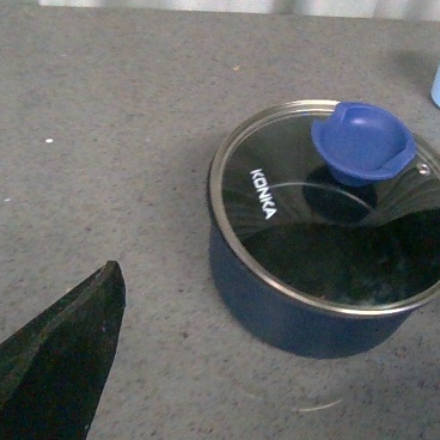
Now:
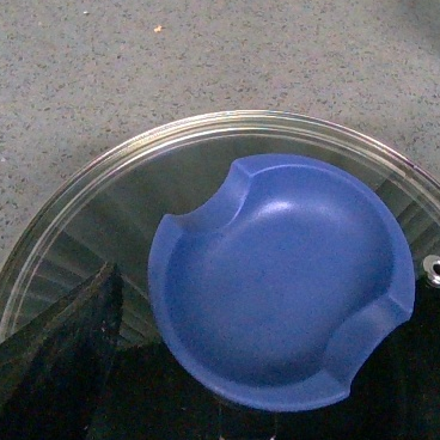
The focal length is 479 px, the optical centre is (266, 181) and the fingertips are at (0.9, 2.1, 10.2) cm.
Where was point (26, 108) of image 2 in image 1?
[158, 111]
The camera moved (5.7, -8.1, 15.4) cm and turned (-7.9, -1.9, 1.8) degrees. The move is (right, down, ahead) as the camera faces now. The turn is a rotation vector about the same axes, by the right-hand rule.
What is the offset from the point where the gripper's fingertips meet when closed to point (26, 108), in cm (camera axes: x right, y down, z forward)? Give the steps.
Match in image 1: (158, 111)
Lens distortion: small
With the camera's turn undone = (158, 111) rotated by (7.9, 1.9, -1.8) degrees = (168, 46)
Disparity in x = 168 − 26 = 142 px
Pixels from centre = 168 − 266 = -98 px
Depth = (focal length × move right − pixels from centre × move ahead) ÷ disparity = (479 × 5.7 − (-98) × 15.4) ÷ 142 = (2730.3 − (-1509.2)) ÷ 142 = 4239.5 ÷ 142 = 29.9 cm
Right of the camera = (x − centre x) × depth ÷ focal length = (26 − 266) × 29.9 ÷ 479 = -15.0 cm
Down from the camera = (y − centre y) × depth ÷ focal length = (108 − 181) × 29.9 ÷ 479 = -4.6 cm
Offset = (right, down, depth) − fingertips = (-15.0, -4.6, 29.9) − (0.9, 2.1, 10.2) = (-15.9, -6.7, 19.7) cm
Between the fingers? no
